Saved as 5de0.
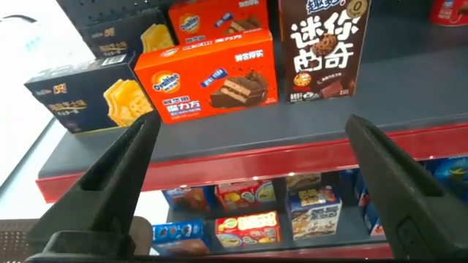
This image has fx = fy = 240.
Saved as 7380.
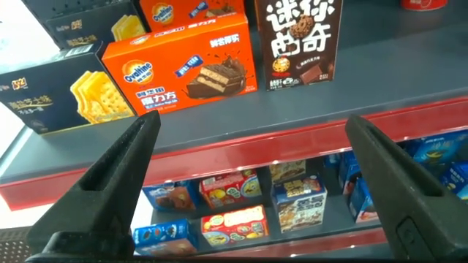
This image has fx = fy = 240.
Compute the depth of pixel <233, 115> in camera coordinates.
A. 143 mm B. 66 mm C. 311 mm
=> C. 311 mm
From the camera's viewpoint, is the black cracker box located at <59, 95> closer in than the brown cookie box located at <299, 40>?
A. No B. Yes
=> A. No
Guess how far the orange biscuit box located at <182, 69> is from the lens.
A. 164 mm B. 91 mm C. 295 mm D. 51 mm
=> C. 295 mm
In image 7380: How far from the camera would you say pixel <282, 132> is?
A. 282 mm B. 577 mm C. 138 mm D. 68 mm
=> A. 282 mm
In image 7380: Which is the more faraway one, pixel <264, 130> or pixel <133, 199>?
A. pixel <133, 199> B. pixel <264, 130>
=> B. pixel <264, 130>
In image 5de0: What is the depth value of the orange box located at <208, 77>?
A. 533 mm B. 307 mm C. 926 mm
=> B. 307 mm
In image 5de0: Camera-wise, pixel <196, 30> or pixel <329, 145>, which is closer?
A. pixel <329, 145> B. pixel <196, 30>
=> A. pixel <329, 145>
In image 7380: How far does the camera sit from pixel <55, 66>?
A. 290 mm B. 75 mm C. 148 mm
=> A. 290 mm
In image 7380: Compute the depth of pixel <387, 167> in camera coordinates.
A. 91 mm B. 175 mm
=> A. 91 mm
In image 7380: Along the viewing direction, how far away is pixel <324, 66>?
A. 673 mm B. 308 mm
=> B. 308 mm
